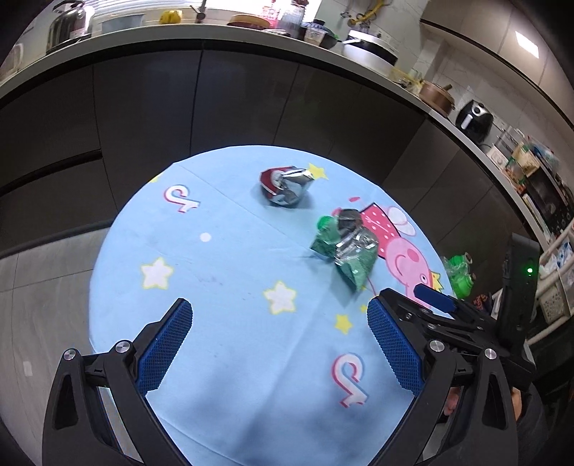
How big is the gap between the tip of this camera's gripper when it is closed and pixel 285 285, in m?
0.116

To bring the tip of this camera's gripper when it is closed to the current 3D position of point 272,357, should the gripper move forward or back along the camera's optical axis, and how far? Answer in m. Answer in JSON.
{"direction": "forward", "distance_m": 0.062}

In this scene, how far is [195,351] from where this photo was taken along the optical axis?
0.573 ft

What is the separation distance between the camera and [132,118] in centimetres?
50.2

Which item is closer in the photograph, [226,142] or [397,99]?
[226,142]

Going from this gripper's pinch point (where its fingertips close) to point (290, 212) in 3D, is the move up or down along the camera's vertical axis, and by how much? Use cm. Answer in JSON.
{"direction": "up", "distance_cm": 7.6}

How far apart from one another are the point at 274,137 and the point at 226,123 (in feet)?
0.736

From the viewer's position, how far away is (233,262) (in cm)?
24.5

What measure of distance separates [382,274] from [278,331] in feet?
0.589

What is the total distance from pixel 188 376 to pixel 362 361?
0.602 ft

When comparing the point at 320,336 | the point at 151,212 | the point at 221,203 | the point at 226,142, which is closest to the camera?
the point at 320,336

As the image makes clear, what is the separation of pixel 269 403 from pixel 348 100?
1.049 meters

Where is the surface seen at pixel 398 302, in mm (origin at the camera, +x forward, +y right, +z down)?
(160, 97, 51)

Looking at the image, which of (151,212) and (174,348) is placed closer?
(174,348)

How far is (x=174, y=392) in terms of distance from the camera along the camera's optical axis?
0.143 meters

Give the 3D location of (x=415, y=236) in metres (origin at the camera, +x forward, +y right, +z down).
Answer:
(0.385, 0.269, -0.010)

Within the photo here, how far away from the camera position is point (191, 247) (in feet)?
0.785

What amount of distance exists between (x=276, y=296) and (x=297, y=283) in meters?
0.032

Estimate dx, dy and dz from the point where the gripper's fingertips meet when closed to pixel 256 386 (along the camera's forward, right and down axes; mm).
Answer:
(40, -23, 99)

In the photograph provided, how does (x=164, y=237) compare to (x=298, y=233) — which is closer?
(x=164, y=237)

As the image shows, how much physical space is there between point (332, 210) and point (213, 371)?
286 millimetres

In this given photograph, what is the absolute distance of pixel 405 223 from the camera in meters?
0.399

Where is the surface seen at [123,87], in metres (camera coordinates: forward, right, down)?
(0.402, -0.466, -0.454)

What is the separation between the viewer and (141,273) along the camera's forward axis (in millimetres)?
200

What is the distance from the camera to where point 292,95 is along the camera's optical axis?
69.7cm

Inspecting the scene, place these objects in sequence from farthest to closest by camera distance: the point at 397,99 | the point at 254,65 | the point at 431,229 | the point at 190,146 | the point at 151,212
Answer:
the point at 431,229, the point at 397,99, the point at 190,146, the point at 254,65, the point at 151,212

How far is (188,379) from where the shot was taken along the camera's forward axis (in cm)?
15.6
